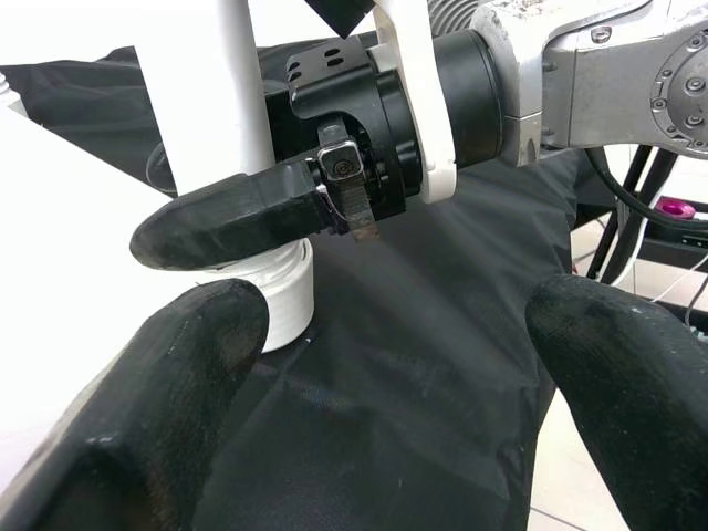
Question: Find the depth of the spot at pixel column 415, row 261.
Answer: ~24.5cm.

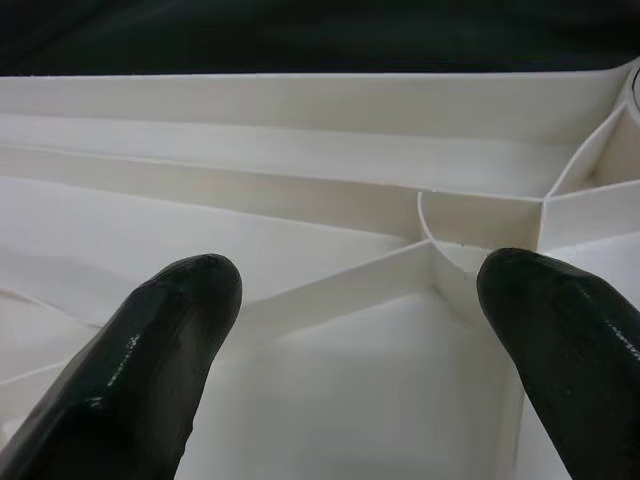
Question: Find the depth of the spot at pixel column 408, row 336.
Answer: ~14.0cm.

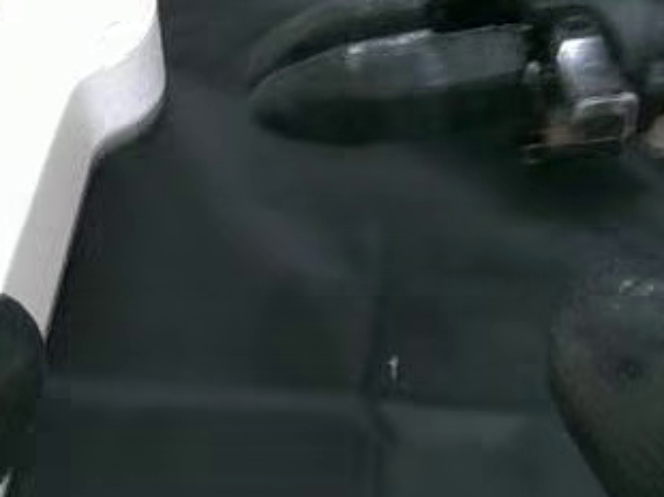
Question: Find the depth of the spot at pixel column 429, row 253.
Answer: ~24.5cm.

